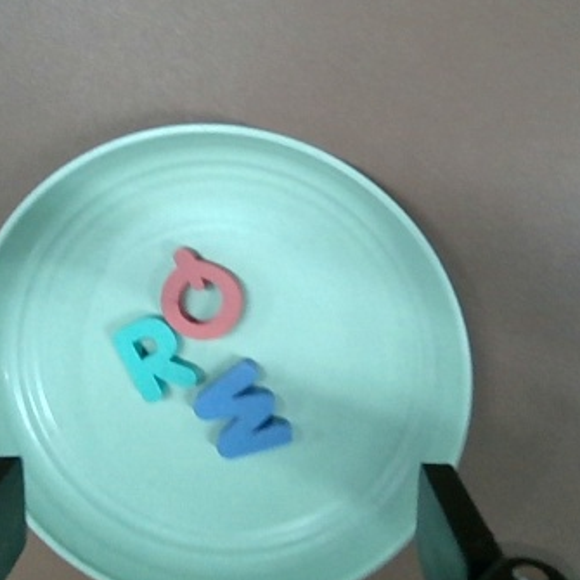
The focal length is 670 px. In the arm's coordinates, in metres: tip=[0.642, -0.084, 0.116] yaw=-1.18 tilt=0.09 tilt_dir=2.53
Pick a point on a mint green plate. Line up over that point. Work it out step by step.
Mint green plate: pixel (350, 326)
Spot straight below the gripper: (261, 355)
Error right in the picture: about 0.037 m
Error up in the picture: about 0.013 m
Picture right, in the arm's axes = (cos(yaw), sin(yaw)) = (cos(-1.18), sin(-1.18)) = (0.381, -0.925)
Picture up, in the arm's axes = (-sin(yaw), cos(yaw)) = (0.925, 0.381)
Move = error right * picture right + error up * picture up = 0.037 * (0.381, -0.925) + 0.013 * (0.925, 0.381) = (0.026, -0.029) m
Goal = tip + move = (0.642, -0.084) + (0.026, -0.029) = (0.668, -0.113) m
Distance to move = sqrt(0.026^2 + (-0.029)^2) = 0.039 m
Lined up before the move (within 0.02 m)? 0.039 >= 0.02, so no
